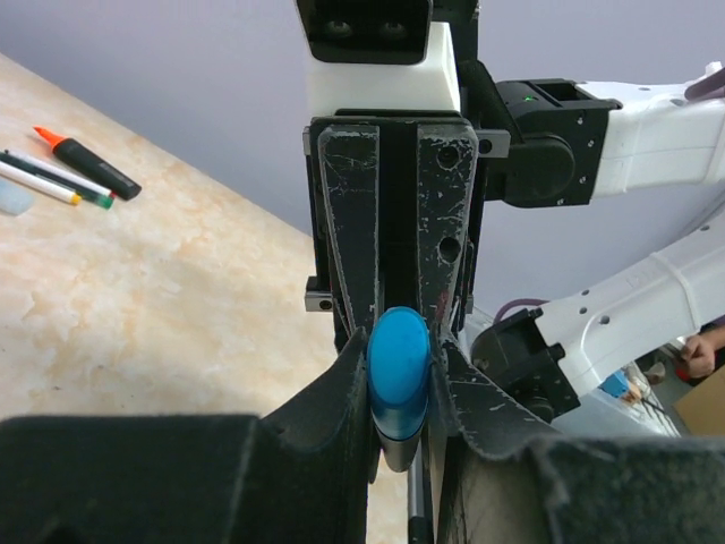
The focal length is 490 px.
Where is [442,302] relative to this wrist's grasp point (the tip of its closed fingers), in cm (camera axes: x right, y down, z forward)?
(1.7, -0.8, 2.8)

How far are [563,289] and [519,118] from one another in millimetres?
532

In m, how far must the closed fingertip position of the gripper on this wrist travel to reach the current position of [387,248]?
0.043

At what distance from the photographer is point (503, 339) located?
393 mm

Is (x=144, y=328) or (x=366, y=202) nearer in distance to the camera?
(x=366, y=202)

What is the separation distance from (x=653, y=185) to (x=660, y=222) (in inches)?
17.77

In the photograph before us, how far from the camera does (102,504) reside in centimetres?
3.3

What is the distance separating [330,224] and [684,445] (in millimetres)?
156

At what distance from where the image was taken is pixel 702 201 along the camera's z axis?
0.634 metres

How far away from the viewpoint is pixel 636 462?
3.1 cm

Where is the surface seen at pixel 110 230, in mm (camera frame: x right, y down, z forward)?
(-214, -35, 436)

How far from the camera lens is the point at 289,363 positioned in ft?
1.432

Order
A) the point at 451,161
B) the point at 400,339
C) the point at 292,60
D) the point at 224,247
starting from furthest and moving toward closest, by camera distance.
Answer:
the point at 292,60, the point at 224,247, the point at 451,161, the point at 400,339

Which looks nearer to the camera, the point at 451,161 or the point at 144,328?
the point at 451,161

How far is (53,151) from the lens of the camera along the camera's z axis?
462 mm

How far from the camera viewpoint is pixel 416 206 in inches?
7.03

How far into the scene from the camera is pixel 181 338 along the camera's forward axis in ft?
1.282

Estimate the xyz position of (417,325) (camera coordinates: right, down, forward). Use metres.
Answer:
(0.014, 0.013, 0.120)

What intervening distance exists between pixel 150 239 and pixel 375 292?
0.342 m

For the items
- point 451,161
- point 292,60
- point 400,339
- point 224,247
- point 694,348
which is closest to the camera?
point 400,339

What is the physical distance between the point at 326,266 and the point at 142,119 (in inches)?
20.21

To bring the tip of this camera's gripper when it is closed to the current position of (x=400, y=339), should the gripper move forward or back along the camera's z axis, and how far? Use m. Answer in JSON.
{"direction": "back", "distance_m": 0.030}

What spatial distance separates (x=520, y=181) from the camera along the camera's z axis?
25.3 centimetres

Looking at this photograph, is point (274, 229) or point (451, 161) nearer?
point (451, 161)

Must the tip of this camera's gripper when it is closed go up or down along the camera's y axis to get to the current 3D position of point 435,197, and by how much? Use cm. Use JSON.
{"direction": "up", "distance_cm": 4.6}

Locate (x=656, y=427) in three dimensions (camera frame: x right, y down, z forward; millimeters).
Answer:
(496, 263, 780)

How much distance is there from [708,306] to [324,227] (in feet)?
0.984
